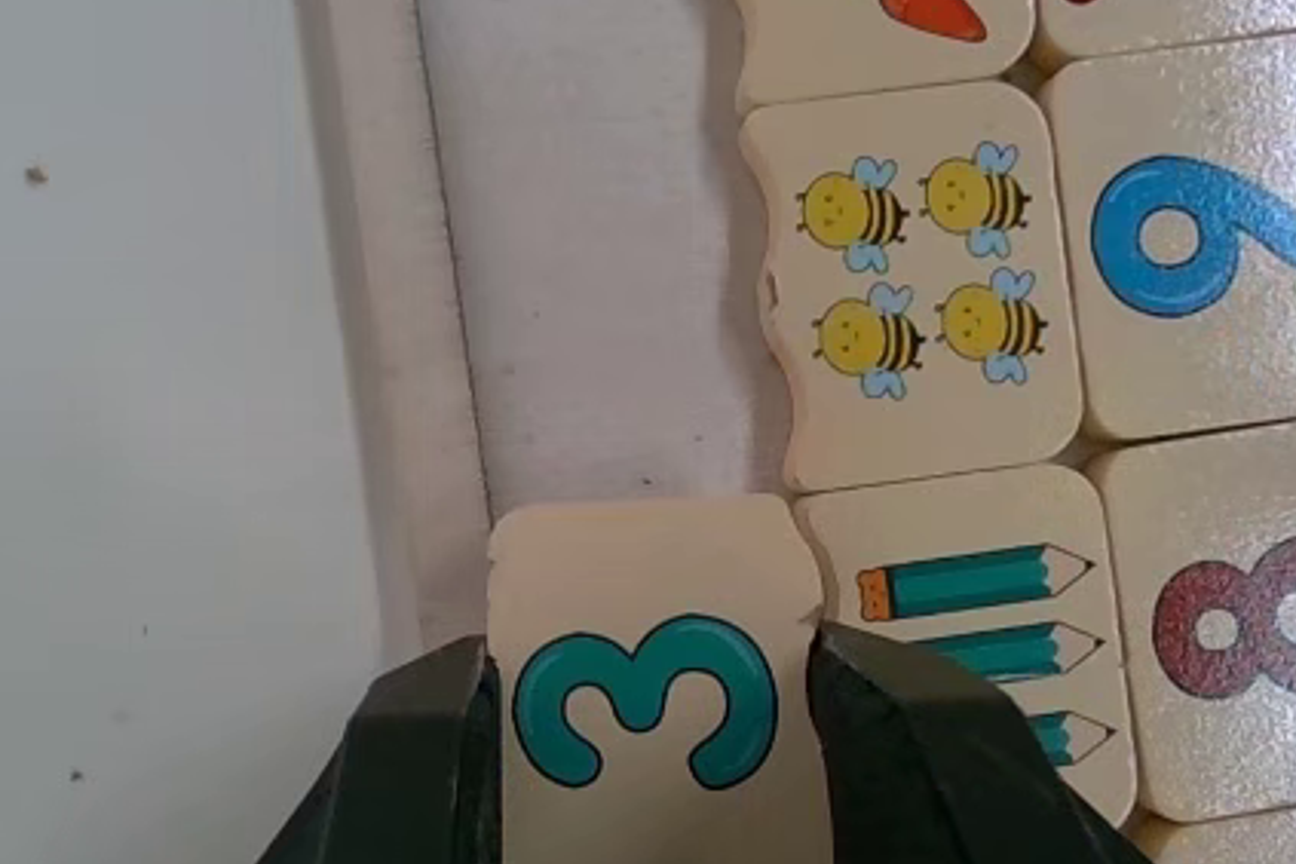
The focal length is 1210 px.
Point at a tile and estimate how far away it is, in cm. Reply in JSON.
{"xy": [1269, 666], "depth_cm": 10.9}
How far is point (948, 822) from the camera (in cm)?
6.9
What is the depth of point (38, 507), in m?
0.11
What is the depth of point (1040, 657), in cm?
10.9
